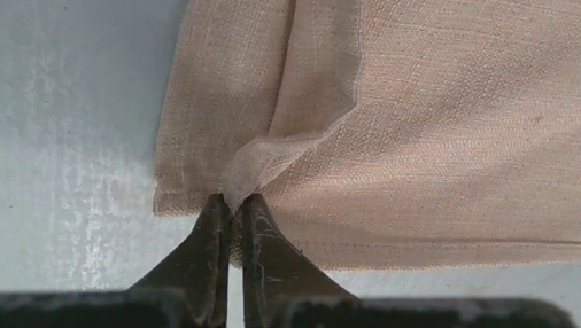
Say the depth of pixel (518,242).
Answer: 216 mm
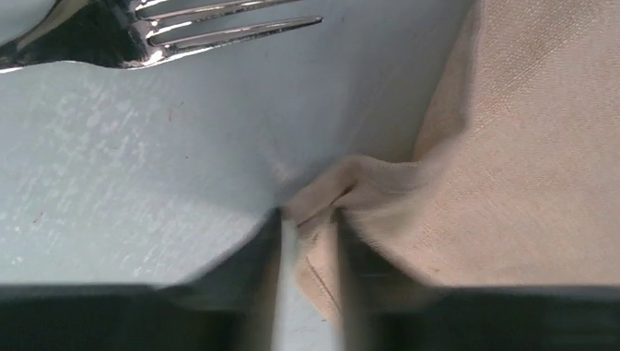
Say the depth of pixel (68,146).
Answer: 117 mm
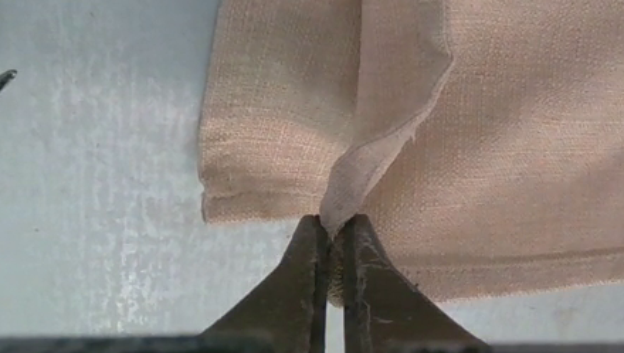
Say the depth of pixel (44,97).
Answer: 146 mm
